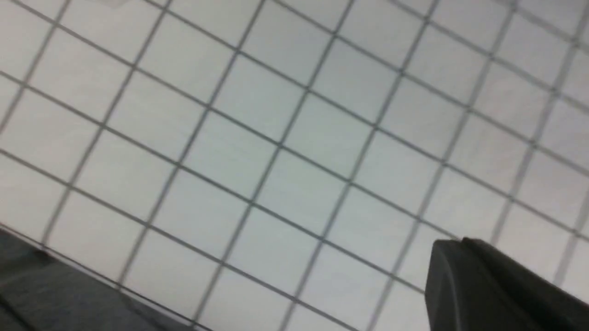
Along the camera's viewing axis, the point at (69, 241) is 24.5 cm out.
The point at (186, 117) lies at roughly 25.1 cm from the camera.
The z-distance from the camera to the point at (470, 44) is 27.0 cm.
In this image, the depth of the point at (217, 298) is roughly 25.1 cm.
